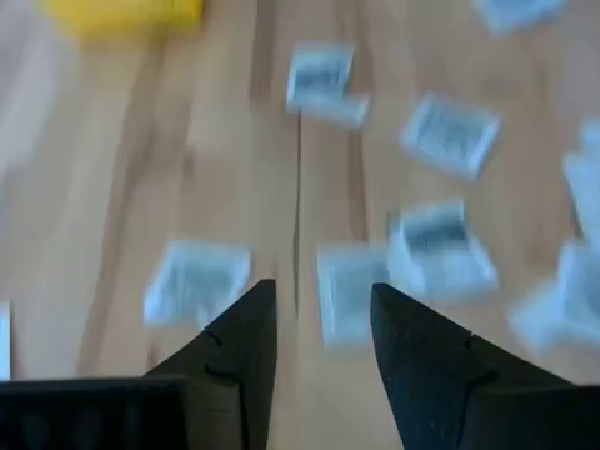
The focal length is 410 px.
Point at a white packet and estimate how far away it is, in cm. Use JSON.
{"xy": [196, 288], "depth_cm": 24.9}
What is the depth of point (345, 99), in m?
0.306
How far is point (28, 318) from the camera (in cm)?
25.5
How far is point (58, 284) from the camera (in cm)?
26.4
